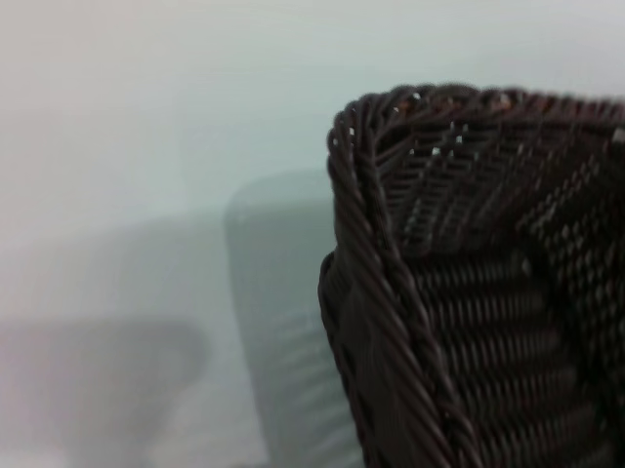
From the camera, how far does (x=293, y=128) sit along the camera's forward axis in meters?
0.390

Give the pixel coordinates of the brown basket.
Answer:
(469, 293)

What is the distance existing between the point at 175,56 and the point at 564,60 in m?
0.298

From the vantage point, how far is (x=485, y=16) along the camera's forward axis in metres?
0.473

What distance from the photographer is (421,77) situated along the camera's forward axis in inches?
16.86

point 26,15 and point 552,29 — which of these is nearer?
point 26,15

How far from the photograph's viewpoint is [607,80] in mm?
471

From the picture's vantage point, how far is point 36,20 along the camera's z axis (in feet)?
1.283

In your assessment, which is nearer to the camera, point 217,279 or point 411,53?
point 217,279

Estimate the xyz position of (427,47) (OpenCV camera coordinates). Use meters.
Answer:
(0.090, -0.141, 0.444)

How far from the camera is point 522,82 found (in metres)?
0.446

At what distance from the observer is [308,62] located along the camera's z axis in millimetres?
421

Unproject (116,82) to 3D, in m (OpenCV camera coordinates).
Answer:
(-0.121, -0.099, 0.384)

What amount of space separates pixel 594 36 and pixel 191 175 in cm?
35.8

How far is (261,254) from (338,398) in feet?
0.299

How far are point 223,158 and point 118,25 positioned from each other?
0.409 ft

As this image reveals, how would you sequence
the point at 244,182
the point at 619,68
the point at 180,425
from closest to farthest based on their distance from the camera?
the point at 180,425
the point at 244,182
the point at 619,68

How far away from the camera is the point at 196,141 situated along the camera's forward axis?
0.372 meters
